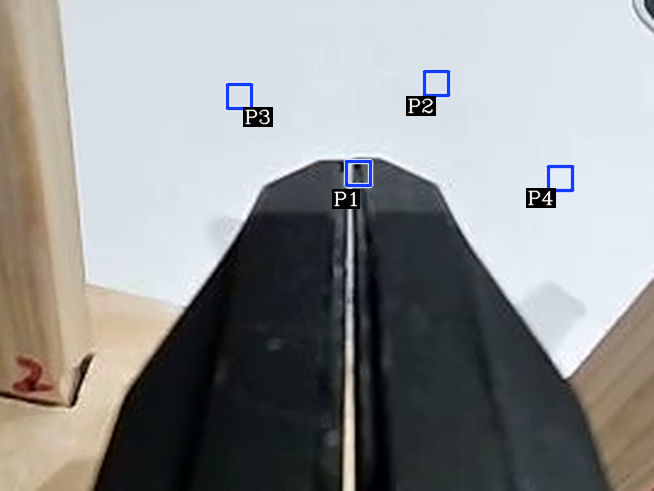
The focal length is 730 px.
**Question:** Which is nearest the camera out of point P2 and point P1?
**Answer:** point P1

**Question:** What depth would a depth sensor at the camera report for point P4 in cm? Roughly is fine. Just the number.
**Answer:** 28

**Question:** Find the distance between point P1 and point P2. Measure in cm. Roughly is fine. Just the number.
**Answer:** 21

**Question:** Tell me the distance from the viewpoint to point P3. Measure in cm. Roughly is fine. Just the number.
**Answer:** 26

